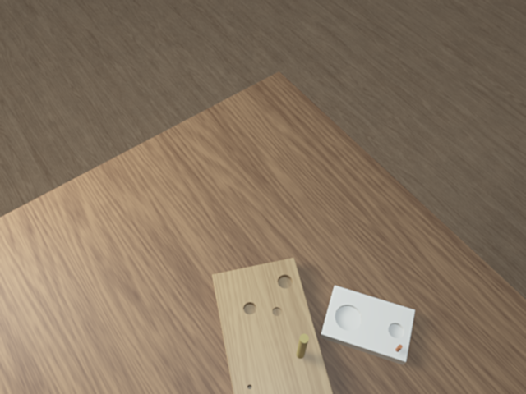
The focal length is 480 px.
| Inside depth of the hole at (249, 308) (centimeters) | 0.7 |
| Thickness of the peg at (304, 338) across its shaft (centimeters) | 0.8 |
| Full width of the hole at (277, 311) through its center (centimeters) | 1.0 |
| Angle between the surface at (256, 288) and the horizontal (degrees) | 0 |
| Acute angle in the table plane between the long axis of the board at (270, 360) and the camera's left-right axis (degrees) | 77 |
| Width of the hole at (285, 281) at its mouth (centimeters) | 1.6 |
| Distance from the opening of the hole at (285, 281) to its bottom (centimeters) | 0.8 |
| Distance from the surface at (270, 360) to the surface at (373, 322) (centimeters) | 11.3 |
